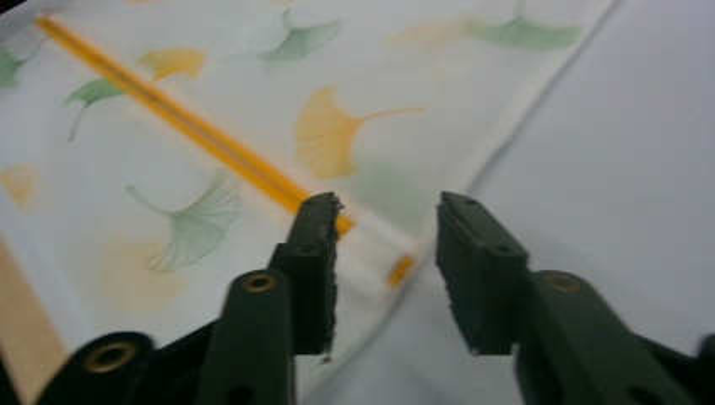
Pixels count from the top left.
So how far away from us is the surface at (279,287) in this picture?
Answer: 6.8 cm
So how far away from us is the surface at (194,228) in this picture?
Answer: 16.4 cm
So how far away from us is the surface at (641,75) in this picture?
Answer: 16.0 cm
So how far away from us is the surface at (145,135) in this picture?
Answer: 20.8 cm
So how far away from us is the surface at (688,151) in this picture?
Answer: 13.7 cm
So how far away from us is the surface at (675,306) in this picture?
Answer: 11.1 cm
